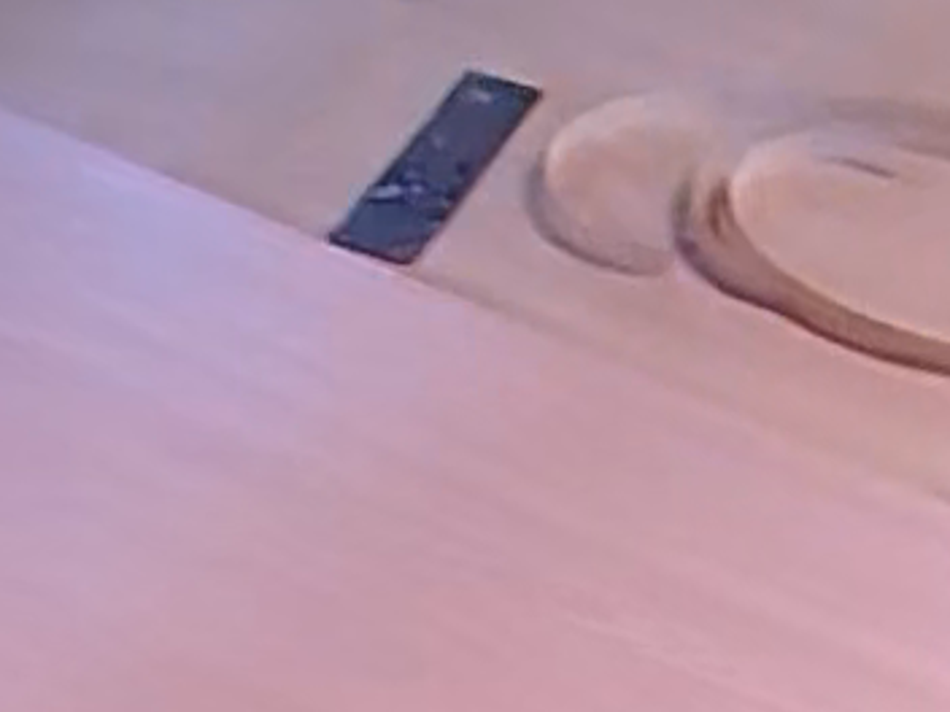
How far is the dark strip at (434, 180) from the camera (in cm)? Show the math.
Opposite edges: (512, 79), (364, 256)
Real size ≈ 13.4 cm
Size in pixels = √((512 - 364)² + (256 - 79)²) = 231 px
Focal length ≈ 1750 px
Depth = focal length × real size / size in pixels = 1750 × 13.4 / 231 = 101.5 cm
